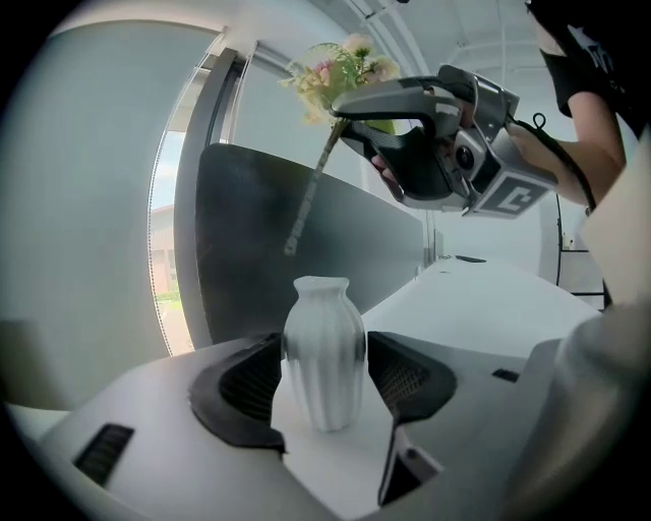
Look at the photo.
Report the point-to-point distance between the point at column 371, row 391 and the point at column 256, row 174. Measure in cm. Just the number.
23.7
Please report the distance between the lens and the point at column 277, row 280. Measure in cm. Just the number.
14.6
Camera-to-white ribbed vase range, in cm? Just the number.
7.5
